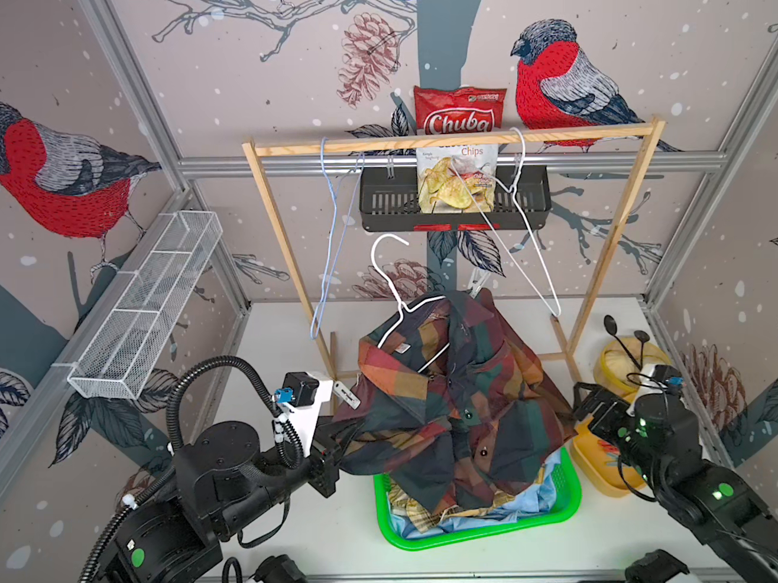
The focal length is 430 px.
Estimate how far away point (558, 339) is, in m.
1.132
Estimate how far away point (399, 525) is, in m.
0.784
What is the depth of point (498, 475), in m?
0.749
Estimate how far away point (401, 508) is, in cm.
78.3
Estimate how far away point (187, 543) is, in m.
0.398
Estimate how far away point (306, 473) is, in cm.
49.4
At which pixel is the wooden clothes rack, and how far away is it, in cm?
(320, 335), 94.3 cm
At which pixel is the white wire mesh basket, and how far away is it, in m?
(130, 324), 0.763 m
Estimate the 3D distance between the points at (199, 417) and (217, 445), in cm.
75.3
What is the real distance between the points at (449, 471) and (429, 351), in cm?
21.8
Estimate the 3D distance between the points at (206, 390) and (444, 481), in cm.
71.2
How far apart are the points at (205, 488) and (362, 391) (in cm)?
22.0
